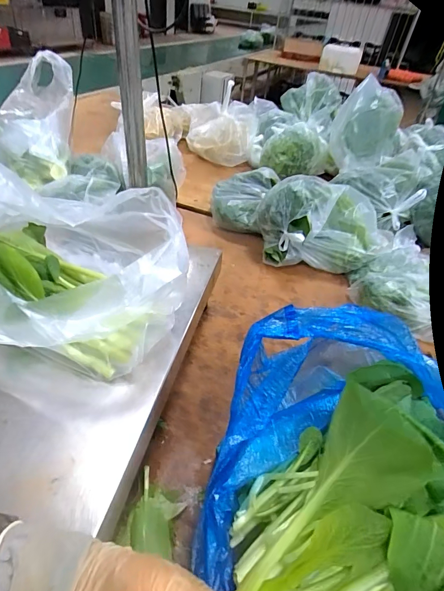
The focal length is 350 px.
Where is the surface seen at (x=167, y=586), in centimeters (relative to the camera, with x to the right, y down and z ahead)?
(-3.3, 17.9, 21.6)

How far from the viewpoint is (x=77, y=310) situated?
1.192ft

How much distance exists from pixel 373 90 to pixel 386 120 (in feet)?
0.335

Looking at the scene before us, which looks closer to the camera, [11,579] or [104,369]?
[11,579]

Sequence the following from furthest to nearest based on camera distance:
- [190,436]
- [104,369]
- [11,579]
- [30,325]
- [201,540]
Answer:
[190,436] → [104,369] → [30,325] → [201,540] → [11,579]

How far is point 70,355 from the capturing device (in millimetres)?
441

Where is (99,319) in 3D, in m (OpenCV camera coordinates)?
(-0.131, 0.026, 0.375)

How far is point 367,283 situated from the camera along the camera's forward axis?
0.733 m

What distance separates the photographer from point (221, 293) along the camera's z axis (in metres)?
0.830

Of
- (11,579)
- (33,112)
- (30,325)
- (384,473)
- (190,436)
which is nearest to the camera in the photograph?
(384,473)

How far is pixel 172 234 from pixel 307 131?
3.316 feet

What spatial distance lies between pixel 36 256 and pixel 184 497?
0.410 meters

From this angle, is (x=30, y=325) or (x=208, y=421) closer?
(x=30, y=325)

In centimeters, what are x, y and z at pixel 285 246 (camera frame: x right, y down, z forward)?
(15.6, -11.9, 86.4)

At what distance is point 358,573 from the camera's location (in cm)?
19.2

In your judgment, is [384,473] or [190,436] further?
[190,436]

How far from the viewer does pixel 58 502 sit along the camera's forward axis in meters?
0.334

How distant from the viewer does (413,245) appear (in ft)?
2.999

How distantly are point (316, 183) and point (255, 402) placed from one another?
22.54 inches

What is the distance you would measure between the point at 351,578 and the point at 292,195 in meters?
0.741

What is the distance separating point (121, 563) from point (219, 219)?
909 millimetres

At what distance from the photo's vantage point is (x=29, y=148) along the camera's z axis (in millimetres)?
947

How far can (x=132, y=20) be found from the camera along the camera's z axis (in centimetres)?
76.4
